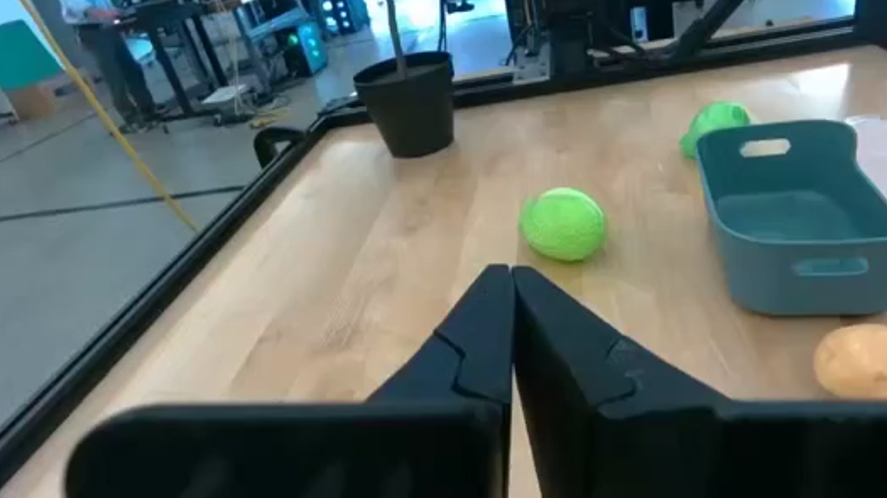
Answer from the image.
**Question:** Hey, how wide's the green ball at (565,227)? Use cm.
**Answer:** 5.8 centimeters.

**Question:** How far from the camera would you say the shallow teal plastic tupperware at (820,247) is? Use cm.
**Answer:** 28.0 centimeters.

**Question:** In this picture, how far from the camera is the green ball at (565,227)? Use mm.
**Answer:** 392 millimeters.

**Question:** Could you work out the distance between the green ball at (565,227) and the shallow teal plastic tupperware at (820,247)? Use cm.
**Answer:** 15.8 centimeters.

